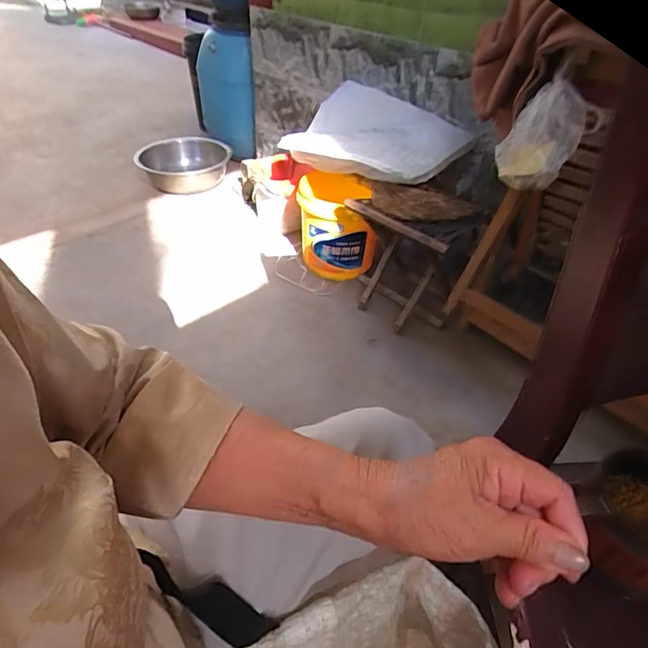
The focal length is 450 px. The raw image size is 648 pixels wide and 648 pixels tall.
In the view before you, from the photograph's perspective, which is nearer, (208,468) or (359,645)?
(208,468)

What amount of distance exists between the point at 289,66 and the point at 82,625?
70.89 inches

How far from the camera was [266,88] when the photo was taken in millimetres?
1752

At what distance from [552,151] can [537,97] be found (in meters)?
0.109

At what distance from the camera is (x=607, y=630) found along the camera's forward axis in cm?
35.8

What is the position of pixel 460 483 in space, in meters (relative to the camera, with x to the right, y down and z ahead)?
(0.072, 0.084, 0.238)

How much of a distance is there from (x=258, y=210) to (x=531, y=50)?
1.146m

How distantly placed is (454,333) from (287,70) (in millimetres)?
1124

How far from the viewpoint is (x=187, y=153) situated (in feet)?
6.642

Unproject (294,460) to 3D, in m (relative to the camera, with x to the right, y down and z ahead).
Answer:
(-0.017, 0.081, 0.269)

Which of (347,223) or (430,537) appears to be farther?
(347,223)

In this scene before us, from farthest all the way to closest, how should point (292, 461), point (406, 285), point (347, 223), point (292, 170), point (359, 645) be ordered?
point (292, 170) → point (406, 285) → point (347, 223) → point (359, 645) → point (292, 461)

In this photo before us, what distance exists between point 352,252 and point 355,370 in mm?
385

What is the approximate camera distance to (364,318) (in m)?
1.319

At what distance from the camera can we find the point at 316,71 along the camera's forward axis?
1.580 meters

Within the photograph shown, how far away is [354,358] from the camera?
48.09 inches

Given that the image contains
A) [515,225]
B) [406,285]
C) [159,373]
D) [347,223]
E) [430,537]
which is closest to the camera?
[430,537]

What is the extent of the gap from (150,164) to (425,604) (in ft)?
5.860

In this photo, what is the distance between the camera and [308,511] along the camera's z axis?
0.889ft

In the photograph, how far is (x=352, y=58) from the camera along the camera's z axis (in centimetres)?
147.7

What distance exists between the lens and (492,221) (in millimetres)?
1083

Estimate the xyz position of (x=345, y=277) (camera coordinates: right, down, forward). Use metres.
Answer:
(0.068, -0.148, 1.429)

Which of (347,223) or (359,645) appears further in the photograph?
(347,223)
